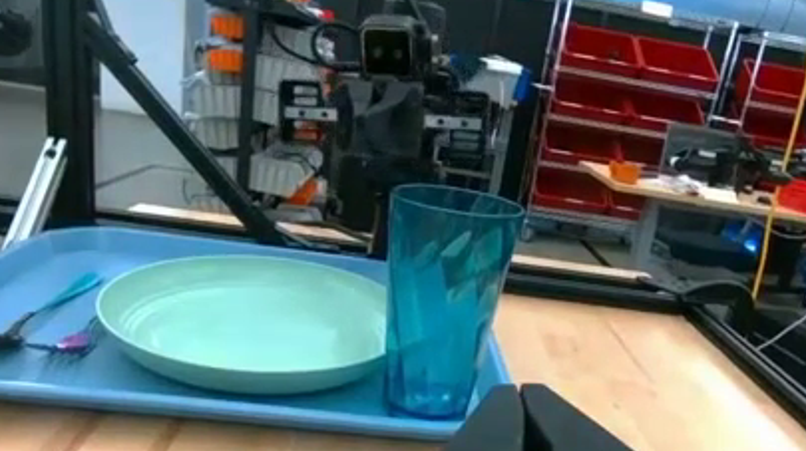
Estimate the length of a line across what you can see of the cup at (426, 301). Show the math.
Physical size ≈ 7.2 cm
Edges: (388, 299), (497, 306)
Size in pixels = √((497 - 388)² + (306 - 299)²) = 109 px
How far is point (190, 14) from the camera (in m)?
4.49
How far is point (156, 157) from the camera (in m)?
4.09
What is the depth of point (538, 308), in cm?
71.1
